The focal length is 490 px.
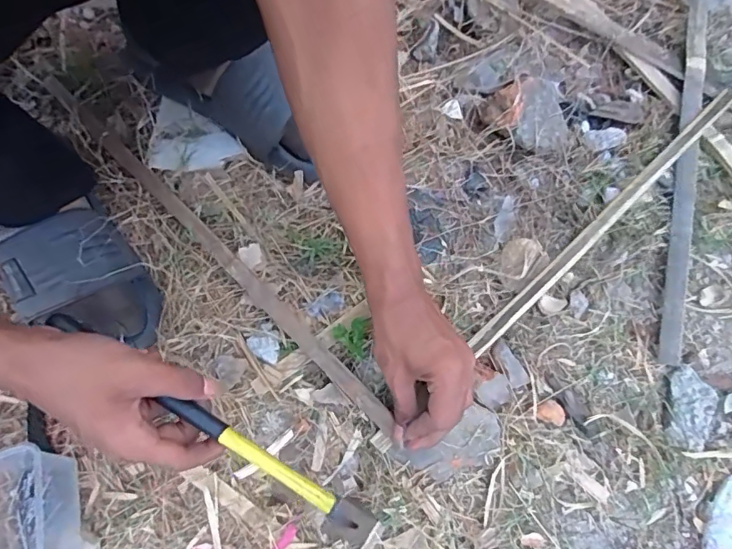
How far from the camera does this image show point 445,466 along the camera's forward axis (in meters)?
0.419

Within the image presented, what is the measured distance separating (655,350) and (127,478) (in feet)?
1.637

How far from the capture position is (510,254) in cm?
49.0

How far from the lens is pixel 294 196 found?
50.3 centimetres

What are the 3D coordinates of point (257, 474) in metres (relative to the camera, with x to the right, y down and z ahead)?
(-0.094, 0.173, 0.409)

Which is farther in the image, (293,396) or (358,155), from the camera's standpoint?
(293,396)

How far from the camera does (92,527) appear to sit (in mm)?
397

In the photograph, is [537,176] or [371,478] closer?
[371,478]

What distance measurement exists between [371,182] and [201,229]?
205 millimetres

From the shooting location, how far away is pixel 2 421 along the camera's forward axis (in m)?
0.433

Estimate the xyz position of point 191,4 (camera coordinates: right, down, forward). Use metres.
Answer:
(-0.164, -0.251, 0.496)

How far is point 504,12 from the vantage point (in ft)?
1.874

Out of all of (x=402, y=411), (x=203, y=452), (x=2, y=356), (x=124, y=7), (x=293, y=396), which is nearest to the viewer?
(x=2, y=356)

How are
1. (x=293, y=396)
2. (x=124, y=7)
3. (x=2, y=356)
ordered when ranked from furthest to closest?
(x=124, y=7) > (x=293, y=396) > (x=2, y=356)

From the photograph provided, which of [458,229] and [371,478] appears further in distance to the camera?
[458,229]

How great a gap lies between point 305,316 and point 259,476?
0.490 feet

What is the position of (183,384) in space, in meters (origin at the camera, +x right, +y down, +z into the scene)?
(-0.121, 0.074, 0.323)

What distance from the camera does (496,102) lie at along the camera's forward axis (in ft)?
1.747

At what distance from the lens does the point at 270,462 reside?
1.115ft

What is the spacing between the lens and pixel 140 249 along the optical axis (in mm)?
489

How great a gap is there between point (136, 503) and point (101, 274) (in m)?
0.198

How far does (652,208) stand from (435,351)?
29.0cm

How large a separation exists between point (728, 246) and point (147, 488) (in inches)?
23.59
